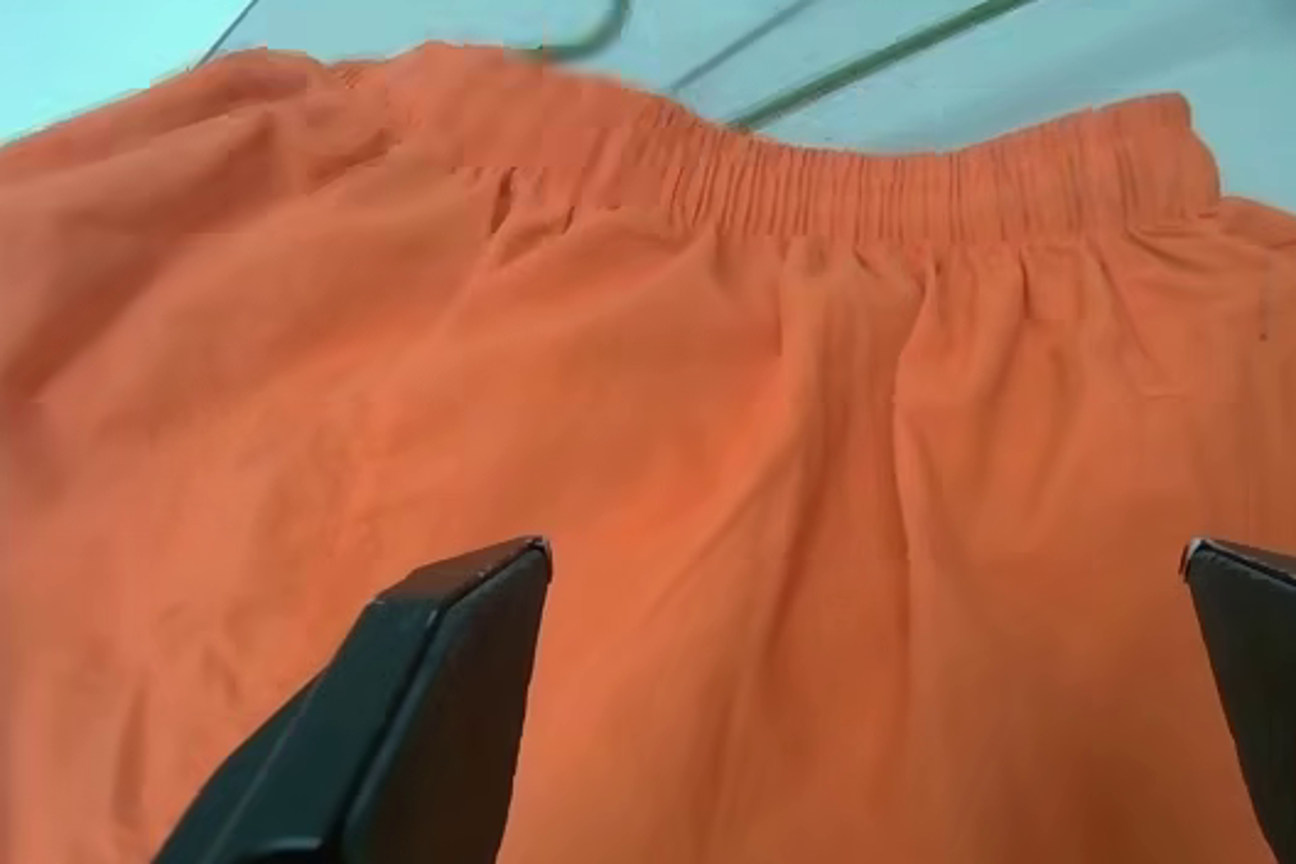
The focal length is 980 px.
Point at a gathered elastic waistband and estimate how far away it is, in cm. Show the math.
Pixel: (595, 141)
Edge pixels: (394, 124), (1215, 183)
Apparent size = sqrt((1215 - 394)**2 + (183 - 124)**2) = 823 px
True size ~ 19.2 cm
Depth = focal length * true size / apparent size = 980 * 19.2 / 823 = 22.9 cm
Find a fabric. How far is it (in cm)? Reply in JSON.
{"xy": [867, 435], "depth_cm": 19.7}
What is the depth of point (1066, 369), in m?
0.200
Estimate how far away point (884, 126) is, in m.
0.276
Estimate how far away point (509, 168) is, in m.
0.232
